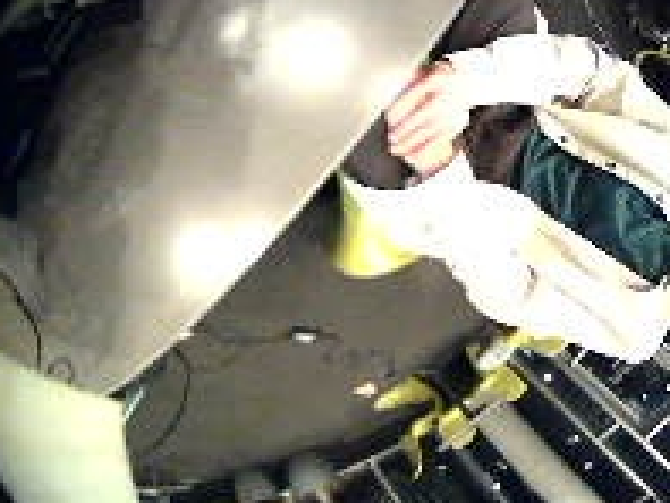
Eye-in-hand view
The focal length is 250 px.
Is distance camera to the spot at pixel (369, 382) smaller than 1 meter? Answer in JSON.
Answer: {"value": false}
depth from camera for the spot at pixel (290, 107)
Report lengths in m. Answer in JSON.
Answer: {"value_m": 0.11}
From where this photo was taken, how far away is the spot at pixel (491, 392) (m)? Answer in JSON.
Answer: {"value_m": 2.32}
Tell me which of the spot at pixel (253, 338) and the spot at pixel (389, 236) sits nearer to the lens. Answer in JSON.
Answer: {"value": "spot at pixel (389, 236)"}
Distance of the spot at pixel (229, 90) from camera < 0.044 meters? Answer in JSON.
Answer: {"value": false}
